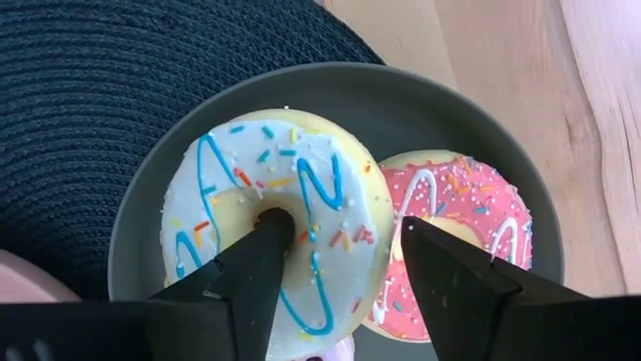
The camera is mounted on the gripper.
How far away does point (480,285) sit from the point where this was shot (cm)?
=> Depth: 6.8 cm.
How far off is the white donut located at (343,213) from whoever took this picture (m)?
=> Close to 0.099 m.
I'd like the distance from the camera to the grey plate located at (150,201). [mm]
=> 145 mm or so.
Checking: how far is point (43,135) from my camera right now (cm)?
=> Its depth is about 14.6 cm.
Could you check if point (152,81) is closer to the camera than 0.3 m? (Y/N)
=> Y
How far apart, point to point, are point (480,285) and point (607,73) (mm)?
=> My estimate is 141 mm.
